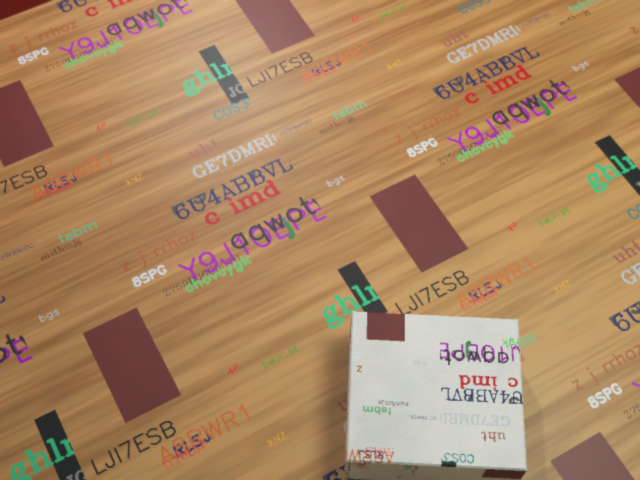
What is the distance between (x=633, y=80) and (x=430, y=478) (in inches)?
10.85

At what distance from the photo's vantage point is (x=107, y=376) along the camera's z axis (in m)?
0.47

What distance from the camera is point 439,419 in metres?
0.43

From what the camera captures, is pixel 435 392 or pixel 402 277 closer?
pixel 435 392

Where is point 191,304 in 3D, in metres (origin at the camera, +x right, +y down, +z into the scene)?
(-0.066, 0.033, 0.490)

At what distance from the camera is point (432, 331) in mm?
452

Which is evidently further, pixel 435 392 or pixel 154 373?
pixel 154 373

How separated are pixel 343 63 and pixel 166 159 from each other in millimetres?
122

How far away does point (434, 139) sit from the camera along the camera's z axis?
542mm

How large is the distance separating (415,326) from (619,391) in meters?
0.11

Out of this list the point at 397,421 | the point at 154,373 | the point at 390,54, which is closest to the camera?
the point at 397,421

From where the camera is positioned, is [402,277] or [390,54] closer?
[402,277]

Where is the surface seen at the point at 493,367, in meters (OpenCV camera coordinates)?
(0.081, 0.060, 0.444)

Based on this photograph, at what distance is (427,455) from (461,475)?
0.02 meters

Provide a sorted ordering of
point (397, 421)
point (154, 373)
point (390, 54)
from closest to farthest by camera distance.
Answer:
point (397, 421), point (154, 373), point (390, 54)

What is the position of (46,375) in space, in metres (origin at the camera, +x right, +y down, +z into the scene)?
(-0.136, 0.067, 0.471)

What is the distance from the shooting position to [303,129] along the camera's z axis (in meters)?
0.55

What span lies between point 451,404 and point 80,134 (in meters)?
0.26

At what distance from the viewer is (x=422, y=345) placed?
449 millimetres

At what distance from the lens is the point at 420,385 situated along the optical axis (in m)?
0.44

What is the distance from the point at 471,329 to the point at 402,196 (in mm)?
101

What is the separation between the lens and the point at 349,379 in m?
0.44

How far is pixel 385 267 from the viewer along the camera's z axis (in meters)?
0.50
